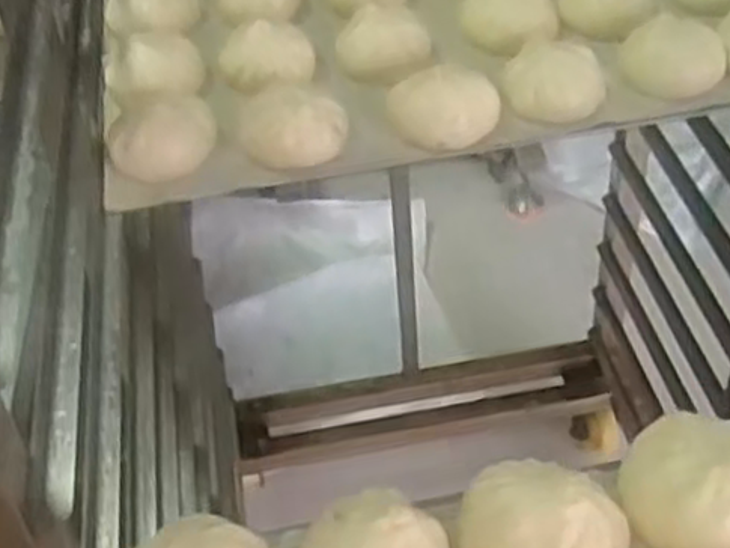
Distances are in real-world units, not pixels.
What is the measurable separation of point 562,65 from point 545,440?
986 mm

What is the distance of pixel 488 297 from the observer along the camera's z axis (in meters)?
2.171

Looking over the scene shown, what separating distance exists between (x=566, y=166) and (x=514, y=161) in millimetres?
165

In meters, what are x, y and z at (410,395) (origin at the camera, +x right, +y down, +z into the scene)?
(0.072, 0.194, 1.677)

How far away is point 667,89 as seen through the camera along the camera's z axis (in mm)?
805

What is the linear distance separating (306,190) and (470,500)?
5.329 feet

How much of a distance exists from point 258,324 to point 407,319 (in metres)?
0.390

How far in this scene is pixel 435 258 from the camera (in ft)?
6.975

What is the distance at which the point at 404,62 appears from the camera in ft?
2.793

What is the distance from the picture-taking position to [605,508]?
51.1 cm

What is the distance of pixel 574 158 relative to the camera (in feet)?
7.273

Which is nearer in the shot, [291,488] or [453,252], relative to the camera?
[291,488]

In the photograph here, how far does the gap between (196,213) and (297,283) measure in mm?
264

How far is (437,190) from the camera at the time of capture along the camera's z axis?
210.9cm

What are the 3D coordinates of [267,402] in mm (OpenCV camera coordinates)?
(-153, 201, 1639)

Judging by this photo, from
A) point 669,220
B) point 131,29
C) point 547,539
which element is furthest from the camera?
point 669,220

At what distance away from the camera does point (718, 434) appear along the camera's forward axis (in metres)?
0.532

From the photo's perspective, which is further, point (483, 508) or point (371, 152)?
point (371, 152)

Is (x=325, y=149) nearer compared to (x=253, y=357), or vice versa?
(x=325, y=149)

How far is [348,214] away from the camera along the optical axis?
211.5cm

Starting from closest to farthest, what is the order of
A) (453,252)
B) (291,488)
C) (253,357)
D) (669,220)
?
(669,220) < (291,488) < (253,357) < (453,252)

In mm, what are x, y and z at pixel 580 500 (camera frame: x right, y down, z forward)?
(103, 109, 504)

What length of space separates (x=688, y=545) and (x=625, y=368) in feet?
3.587
